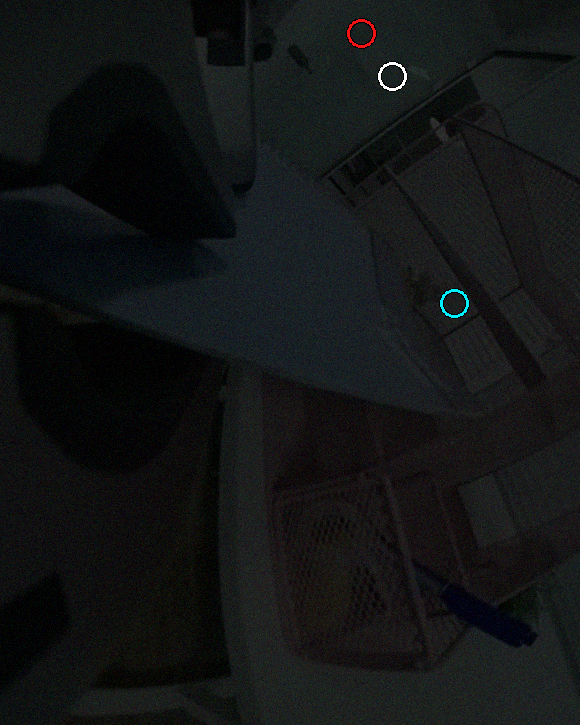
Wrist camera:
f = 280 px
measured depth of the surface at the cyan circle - 29.1 inches
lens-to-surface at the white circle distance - 48.1 inches
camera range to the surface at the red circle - 39.6 inches
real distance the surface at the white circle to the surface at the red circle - 15.0 inches
